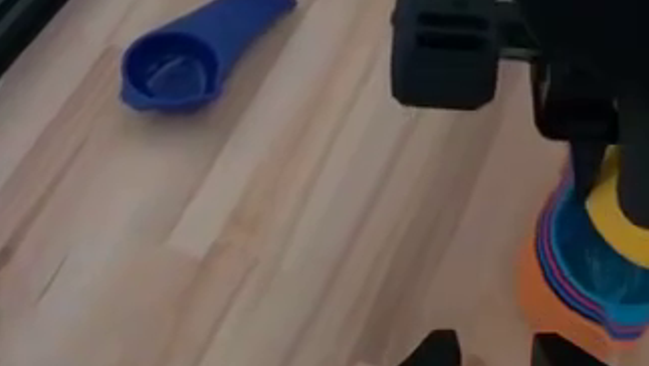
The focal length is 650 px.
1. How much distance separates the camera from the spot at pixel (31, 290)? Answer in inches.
13.9 in
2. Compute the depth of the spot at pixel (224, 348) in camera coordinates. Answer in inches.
13.3 in
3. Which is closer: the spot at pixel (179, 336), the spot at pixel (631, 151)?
the spot at pixel (631, 151)
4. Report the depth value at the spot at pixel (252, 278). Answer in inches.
14.0 in
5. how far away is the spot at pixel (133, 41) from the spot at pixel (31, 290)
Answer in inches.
5.9 in
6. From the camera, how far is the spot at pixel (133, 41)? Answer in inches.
16.0 in
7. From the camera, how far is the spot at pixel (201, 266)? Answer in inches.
14.2 in
